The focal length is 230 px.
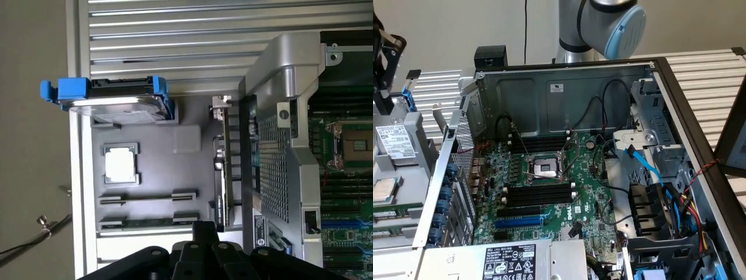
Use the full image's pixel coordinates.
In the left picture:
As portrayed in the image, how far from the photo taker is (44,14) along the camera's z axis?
1226 millimetres

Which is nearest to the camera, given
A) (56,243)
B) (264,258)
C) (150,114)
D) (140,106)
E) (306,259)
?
(264,258)

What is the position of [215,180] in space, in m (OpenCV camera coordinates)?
(0.036, 0.046, 0.284)

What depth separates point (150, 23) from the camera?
37.9 centimetres

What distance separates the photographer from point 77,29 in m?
0.382

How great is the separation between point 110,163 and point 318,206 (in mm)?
277

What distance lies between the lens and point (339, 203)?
0.344 meters

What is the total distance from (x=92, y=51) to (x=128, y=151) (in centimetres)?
18.1

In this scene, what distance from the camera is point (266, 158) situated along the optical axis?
0.287 m

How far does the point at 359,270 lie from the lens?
339 mm

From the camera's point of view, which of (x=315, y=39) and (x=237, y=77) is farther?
(x=237, y=77)

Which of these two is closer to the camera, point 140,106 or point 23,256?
point 140,106

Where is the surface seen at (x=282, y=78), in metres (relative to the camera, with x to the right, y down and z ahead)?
(0.091, -0.060, 0.216)

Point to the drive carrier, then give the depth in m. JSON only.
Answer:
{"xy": [58, 91], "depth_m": 0.213}

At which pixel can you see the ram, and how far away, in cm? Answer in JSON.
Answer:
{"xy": [148, 222], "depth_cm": 35.8}

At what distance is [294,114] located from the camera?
216mm

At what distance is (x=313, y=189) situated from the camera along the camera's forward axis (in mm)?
196

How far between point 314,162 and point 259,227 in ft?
0.603

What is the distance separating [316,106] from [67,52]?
41.0 centimetres
